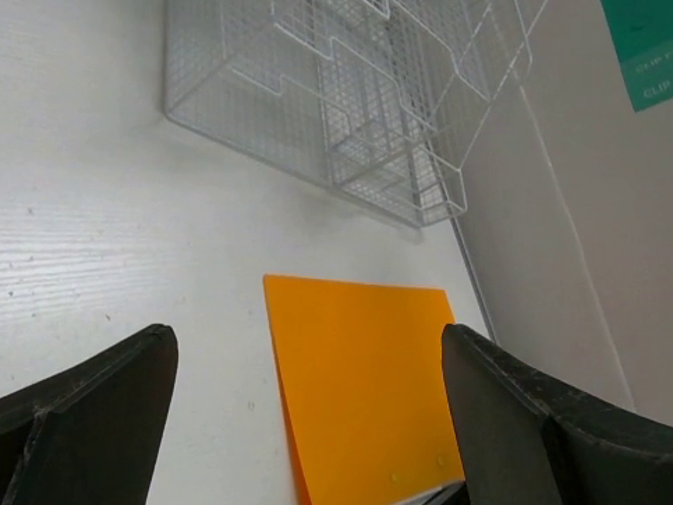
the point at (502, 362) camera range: 11.0 centimeters
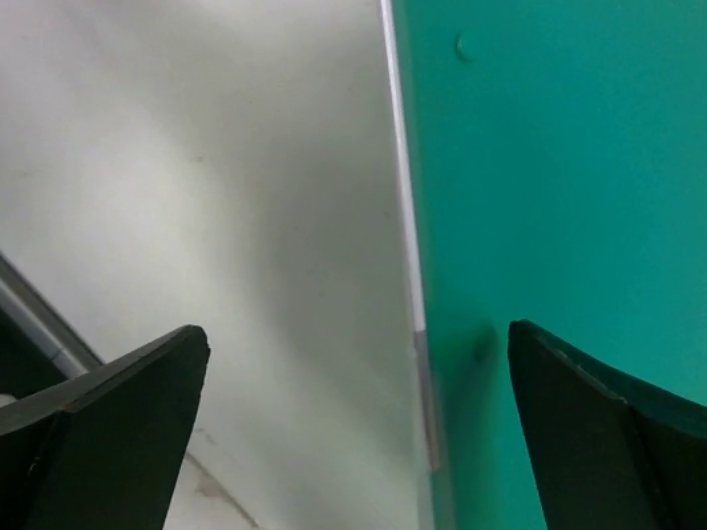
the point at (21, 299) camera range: 29.7 centimeters
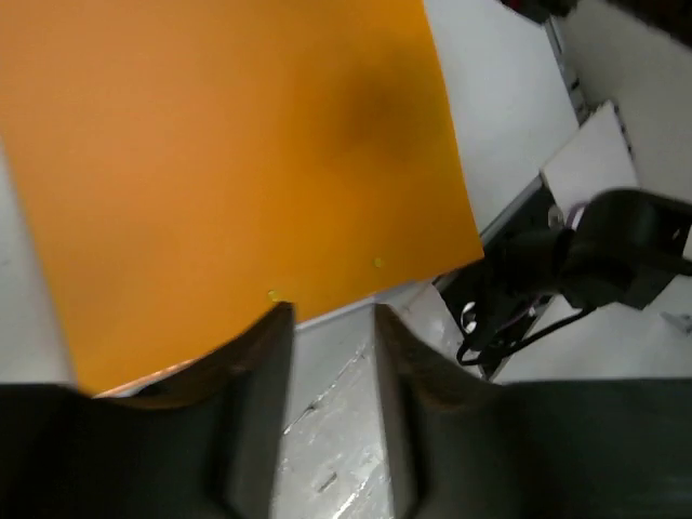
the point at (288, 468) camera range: 29.2 centimeters
